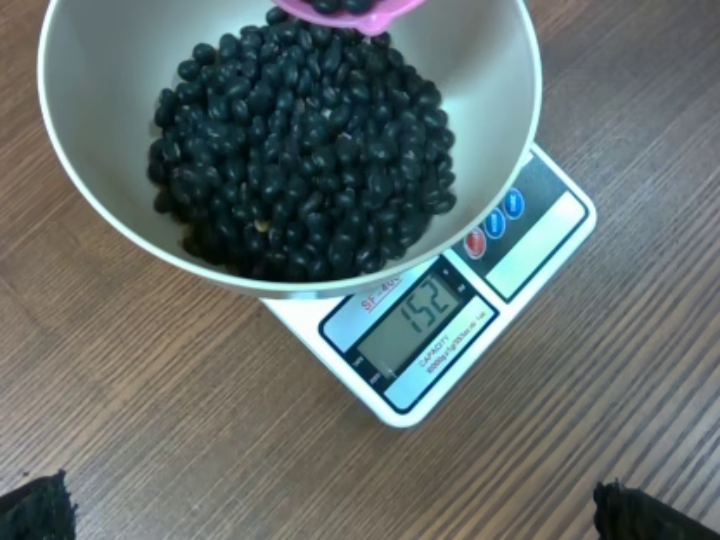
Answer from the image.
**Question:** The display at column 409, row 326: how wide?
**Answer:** ~2.0 centimeters

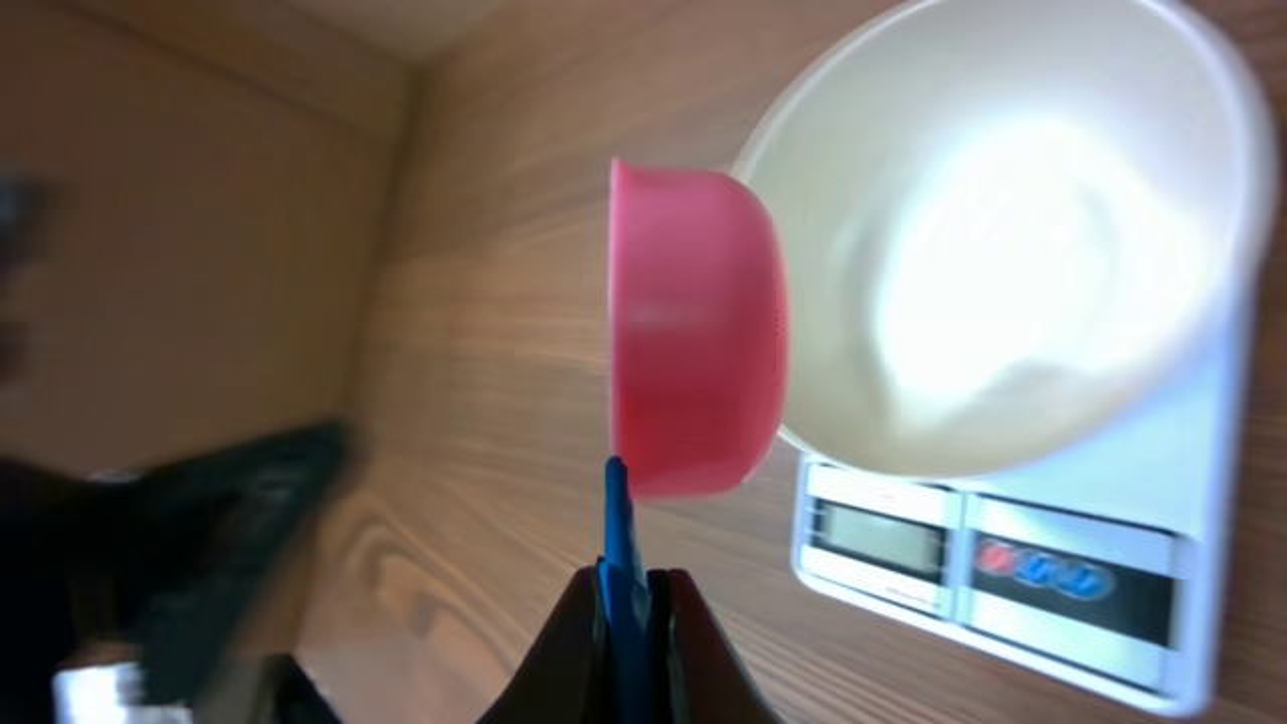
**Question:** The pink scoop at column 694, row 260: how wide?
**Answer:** ~3.1 centimeters

